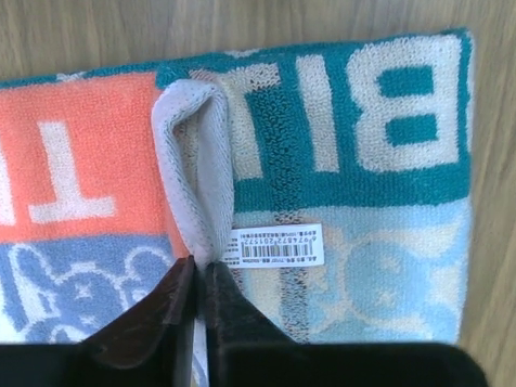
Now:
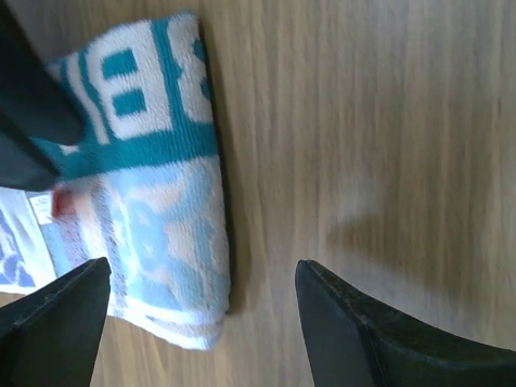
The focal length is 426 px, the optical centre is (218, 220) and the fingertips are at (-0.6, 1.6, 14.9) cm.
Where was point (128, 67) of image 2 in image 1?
[422, 87]
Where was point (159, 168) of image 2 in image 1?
[438, 207]
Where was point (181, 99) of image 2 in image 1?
[466, 129]
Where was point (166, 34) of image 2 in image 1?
[466, 54]
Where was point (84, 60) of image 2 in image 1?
[341, 68]
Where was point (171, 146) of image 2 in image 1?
[455, 183]
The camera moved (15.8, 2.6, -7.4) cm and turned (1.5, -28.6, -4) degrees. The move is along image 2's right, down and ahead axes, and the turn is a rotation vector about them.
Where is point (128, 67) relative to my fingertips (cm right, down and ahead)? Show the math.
Match in image 1: (422, 87)
Lens distortion: small
Corrected for the turn = (422, 87) rotated by (-1.5, 28.6, 4) degrees = (820, 63)
Disparity in x = 820 - 128 = 692 px
Pixels from centre = 820 - 218 = 602 px
Depth = (focal length * move right - pixels from centre * move ahead) / disparity = (426 * 15.8 - 602 * (-7.4)) / 692 = (6730.8 - (-4454.8)) / 692 = 11185.6 / 692 = 16.2 cm
Right of the camera = (x - centre x) * depth / focal length = (128 - 218) * 16.2 / 426 = -3.4 cm
Down from the camera = (y - centre y) * depth / focal length = (67 - 220) * 16.2 / 426 = -5.8 cm
From the fingertips = (right, down, depth) - fingertips = (-3.4, -5.8, 16.2) - (-0.6, 1.6, 14.9) = (-2.8, -7.4, 1.3) cm
Between the fingers? no
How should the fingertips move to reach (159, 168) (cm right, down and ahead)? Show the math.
Match in image 1: (438, 207)
Lens distortion: small
Corrected for the turn = (438, 207) rotated by (-1.5, 28.6, 4) degrees = (848, 249)
Disparity in x = 848 - 159 = 689 px
Pixels from centre = 848 - 218 = 630 px
Depth = (focal length * move right - pixels from centre * move ahead) / disparity = (426 * 15.8 - 630 * (-7.4)) / 689 = (6730.8 - (-4662)) / 689 = 11392.8 / 689 = 16.5 cm
Right of the camera = (x - centre x) * depth / focal length = (159 - 218) * 16.5 / 426 = -2.3 cm
Down from the camera = (y - centre y) * depth / focal length = (168 - 220) * 16.5 / 426 = -2.0 cm
From the fingertips = (right, down, depth) - fingertips = (-2.3, -2.0, 16.5) - (-0.6, 1.6, 14.9) = (-1.7, -3.6, 1.6) cm
Between the fingers? no
